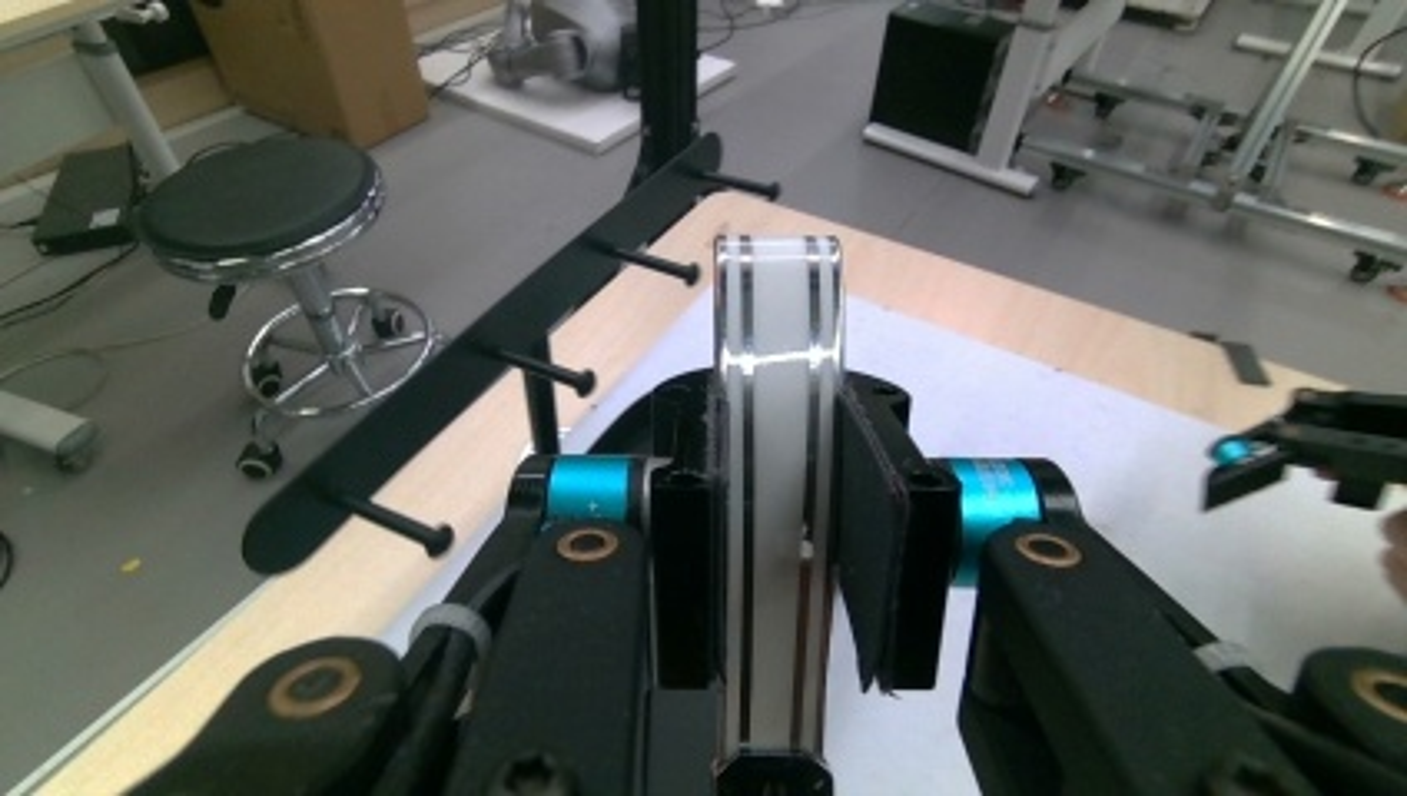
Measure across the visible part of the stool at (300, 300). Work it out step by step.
Physical size ≈ 44.4 cm
Edges: (235, 151), (348, 409)
Apparent size = sqrt((348 - 235)^2 + (409 - 151)^2) = 282 px
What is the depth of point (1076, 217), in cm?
180.4
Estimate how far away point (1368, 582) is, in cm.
38.6
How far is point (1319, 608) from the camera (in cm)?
37.5
